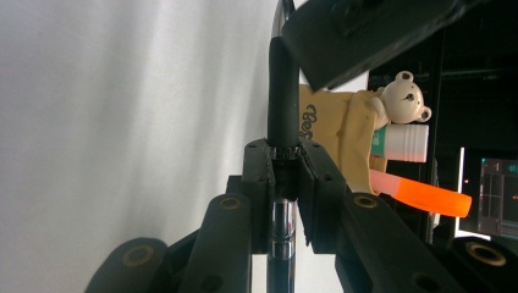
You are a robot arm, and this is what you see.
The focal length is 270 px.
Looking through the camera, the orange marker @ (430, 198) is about 7 in away.
